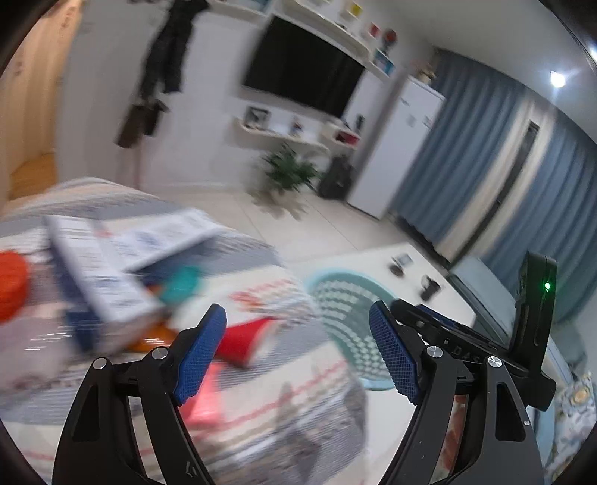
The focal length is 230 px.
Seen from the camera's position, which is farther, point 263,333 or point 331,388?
point 331,388

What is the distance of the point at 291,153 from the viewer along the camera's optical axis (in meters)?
1.856

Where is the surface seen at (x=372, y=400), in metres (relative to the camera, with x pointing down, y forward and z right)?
(0.388, 0.462, 0.186)

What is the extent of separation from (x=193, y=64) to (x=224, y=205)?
3.723 feet

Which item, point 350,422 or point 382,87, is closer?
point 350,422

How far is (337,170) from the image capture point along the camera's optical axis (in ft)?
7.908

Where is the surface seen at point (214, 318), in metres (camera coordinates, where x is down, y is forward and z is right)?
(0.034, 0.100, -0.040)

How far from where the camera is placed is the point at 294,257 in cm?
156.0

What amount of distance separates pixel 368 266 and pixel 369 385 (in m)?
0.789

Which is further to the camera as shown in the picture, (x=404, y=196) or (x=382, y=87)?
(x=404, y=196)

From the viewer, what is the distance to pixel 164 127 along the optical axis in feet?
4.081

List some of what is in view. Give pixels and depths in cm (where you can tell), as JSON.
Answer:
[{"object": "red paper cup", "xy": [246, 341], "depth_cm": 16.2}, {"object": "white carton box", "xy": [100, 277]}, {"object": "orange-red lid", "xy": [11, 284]}]

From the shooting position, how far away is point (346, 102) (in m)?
1.873

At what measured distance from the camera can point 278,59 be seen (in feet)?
4.180

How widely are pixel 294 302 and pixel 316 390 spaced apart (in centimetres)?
11.2

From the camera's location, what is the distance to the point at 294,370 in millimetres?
205

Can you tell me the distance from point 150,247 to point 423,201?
2.837 meters

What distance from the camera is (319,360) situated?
0.224 metres
